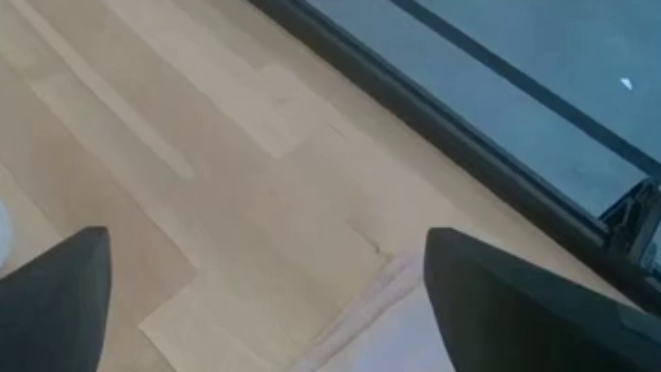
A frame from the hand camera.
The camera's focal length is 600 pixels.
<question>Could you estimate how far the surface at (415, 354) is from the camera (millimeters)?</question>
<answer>354 mm.</answer>
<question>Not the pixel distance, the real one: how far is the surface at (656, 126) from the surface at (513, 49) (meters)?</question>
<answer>0.475 m.</answer>
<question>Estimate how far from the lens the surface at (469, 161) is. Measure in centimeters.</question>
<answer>44.6 cm.</answer>
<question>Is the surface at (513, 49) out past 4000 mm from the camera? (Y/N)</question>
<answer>N.</answer>
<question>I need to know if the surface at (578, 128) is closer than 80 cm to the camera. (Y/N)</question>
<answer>N.</answer>
